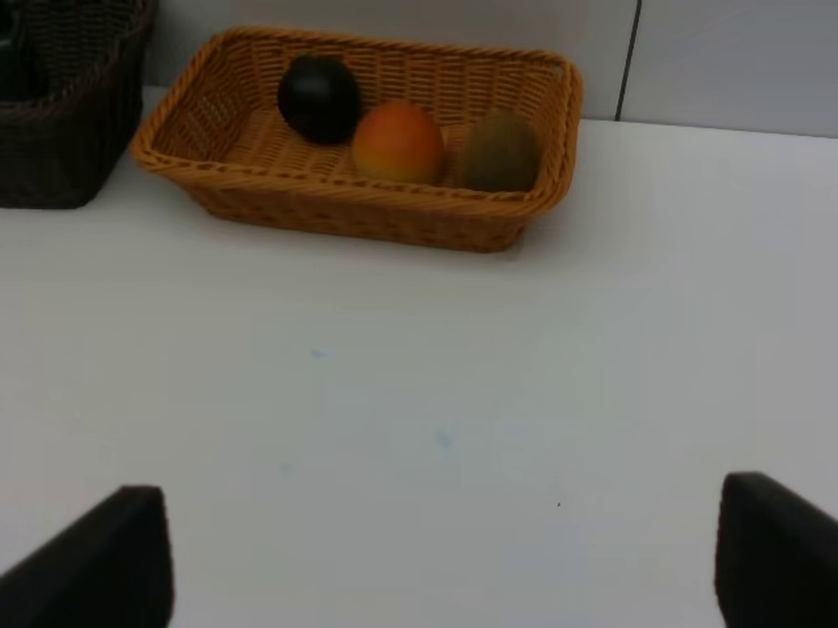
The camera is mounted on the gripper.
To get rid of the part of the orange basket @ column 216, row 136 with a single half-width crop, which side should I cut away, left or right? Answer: left
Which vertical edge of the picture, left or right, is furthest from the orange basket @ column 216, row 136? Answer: right
